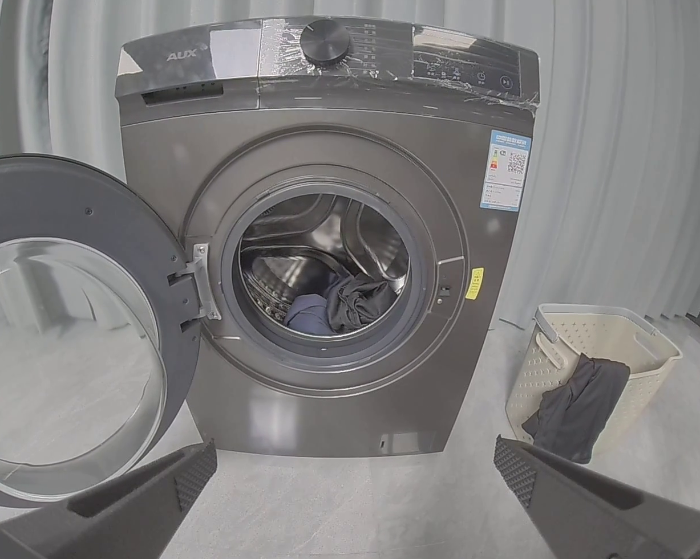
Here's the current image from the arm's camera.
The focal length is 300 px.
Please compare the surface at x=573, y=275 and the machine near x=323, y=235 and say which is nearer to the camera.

The machine near x=323, y=235.

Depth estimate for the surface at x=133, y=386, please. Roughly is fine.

31 inches.

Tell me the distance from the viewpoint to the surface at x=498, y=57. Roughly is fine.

13 inches.

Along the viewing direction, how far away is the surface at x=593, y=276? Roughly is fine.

46 inches.

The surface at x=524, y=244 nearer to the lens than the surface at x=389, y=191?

No.

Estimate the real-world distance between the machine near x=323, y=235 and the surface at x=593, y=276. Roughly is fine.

51 inches.

